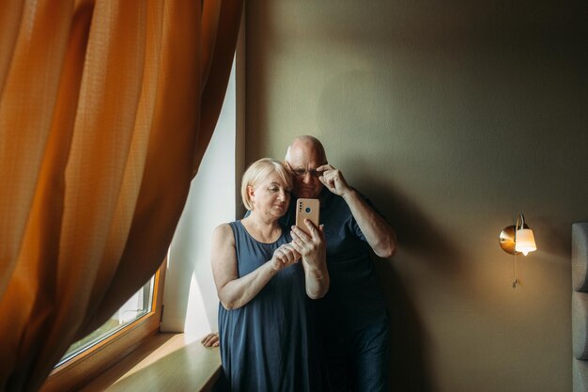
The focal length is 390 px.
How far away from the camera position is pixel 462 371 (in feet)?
6.36

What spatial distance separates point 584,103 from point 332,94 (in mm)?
1222

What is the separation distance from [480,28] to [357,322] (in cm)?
155

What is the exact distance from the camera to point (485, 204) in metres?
1.93

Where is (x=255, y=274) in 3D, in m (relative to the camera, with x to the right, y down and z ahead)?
(-0.13, 0.26, 1.31)

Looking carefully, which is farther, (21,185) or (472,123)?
(472,123)

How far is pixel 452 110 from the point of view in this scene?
6.38 feet

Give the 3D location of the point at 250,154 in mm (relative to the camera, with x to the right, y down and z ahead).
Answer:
(-226, -214, 2033)

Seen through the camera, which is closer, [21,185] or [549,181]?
[21,185]

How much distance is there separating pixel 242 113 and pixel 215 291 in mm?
889

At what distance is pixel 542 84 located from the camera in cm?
192

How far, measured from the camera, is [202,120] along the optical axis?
1.04 metres

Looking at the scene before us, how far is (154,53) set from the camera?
0.78 meters

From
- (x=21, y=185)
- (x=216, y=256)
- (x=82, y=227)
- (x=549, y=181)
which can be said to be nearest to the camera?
(x=21, y=185)

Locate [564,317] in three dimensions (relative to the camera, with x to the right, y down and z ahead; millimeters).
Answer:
(1310, 588, 1902)

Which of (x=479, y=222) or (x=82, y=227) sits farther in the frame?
(x=479, y=222)

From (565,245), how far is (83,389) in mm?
2138

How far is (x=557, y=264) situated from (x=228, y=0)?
6.20 ft

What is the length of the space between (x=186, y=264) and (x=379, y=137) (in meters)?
1.13

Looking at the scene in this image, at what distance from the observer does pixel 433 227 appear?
1959 mm

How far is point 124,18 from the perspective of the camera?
683 millimetres

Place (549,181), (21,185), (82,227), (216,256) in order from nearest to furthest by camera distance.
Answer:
1. (21,185)
2. (82,227)
3. (216,256)
4. (549,181)

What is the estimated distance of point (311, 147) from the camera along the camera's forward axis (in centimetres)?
166
